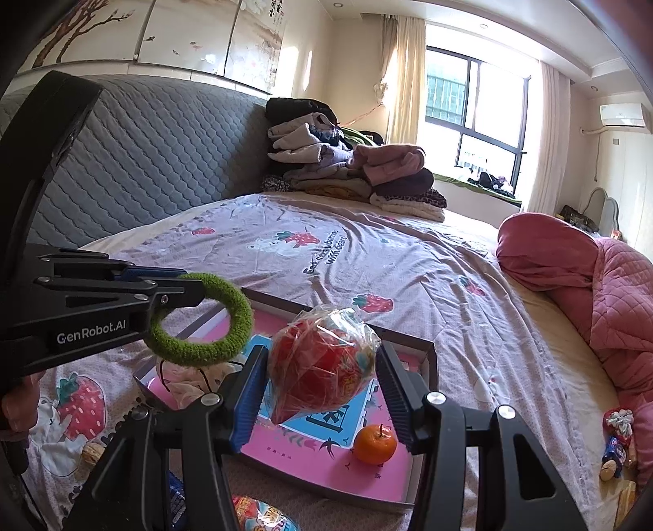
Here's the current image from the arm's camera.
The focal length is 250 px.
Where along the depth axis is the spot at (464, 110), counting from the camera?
234.2 centimeters

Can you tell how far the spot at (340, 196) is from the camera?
122.1 centimeters

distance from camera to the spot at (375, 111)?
214.9 centimeters

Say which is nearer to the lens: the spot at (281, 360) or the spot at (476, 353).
the spot at (281, 360)

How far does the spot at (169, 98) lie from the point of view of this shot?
60.6 centimeters

